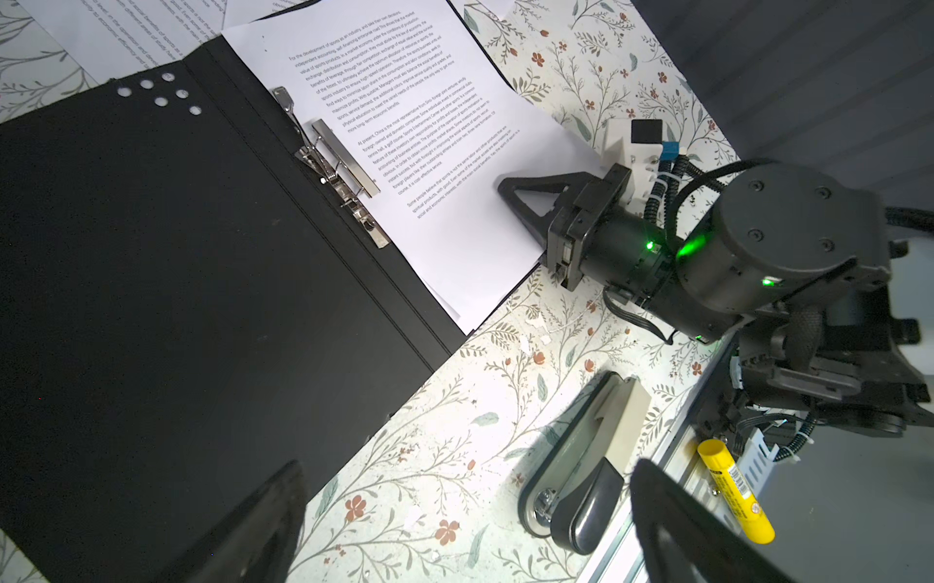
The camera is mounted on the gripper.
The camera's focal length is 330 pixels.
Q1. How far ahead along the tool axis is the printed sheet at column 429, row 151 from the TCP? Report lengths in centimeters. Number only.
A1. 27.2

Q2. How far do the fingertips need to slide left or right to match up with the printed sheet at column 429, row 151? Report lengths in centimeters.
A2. left 3.1

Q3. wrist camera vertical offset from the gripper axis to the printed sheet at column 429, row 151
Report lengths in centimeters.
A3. up 6.0

